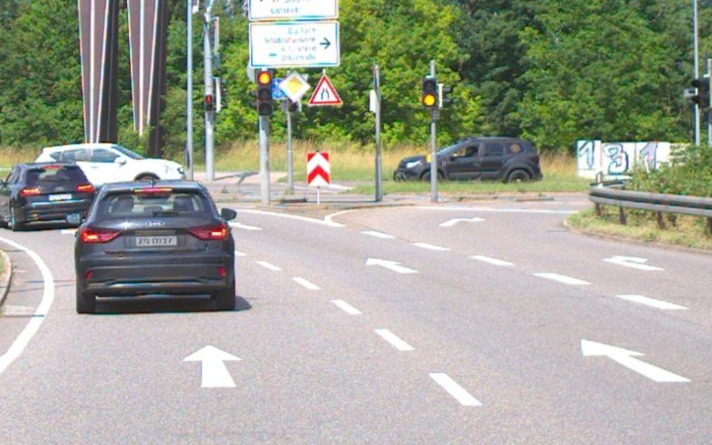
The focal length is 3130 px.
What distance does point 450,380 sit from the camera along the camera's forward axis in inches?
898

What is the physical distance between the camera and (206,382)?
22.8 metres

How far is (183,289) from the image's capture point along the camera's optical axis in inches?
1280

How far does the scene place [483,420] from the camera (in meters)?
19.2

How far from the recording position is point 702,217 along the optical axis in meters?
53.5

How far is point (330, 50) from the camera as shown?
7738 centimetres

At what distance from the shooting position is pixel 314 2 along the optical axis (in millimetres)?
77382

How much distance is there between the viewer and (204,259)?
1280 inches

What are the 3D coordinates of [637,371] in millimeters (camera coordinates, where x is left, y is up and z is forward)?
(-2104, -1105, 23534)

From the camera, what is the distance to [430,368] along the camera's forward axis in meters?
23.8
